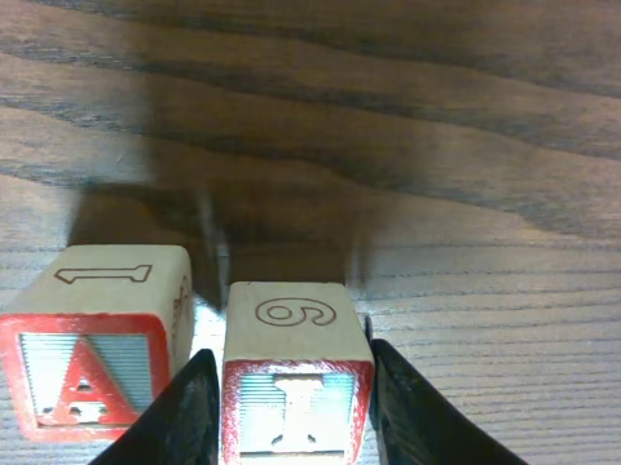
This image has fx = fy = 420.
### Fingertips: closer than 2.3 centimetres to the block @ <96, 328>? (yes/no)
No.

